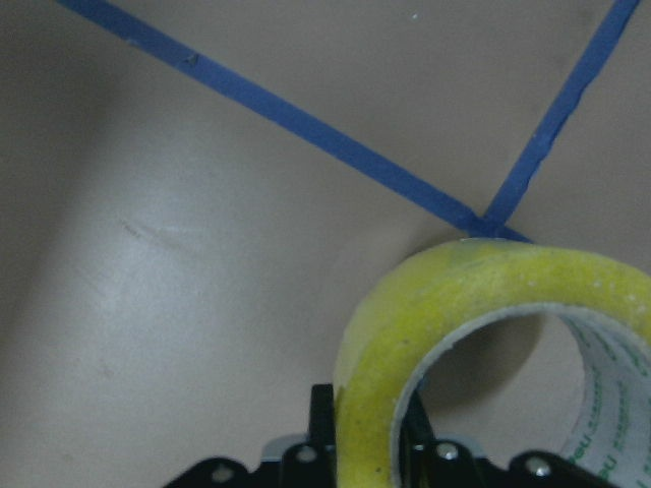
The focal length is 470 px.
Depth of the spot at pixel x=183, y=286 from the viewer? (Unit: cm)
19.8 cm.
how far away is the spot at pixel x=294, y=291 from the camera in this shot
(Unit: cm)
Roughly 19.8 cm.
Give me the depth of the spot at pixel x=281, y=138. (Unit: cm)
Around 19.0 cm.
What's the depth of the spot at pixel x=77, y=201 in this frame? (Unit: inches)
7.6 in from the camera.
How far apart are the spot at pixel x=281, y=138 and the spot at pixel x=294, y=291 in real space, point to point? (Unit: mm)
Straight line: 63 mm.
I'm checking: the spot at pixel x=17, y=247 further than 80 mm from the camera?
Yes.
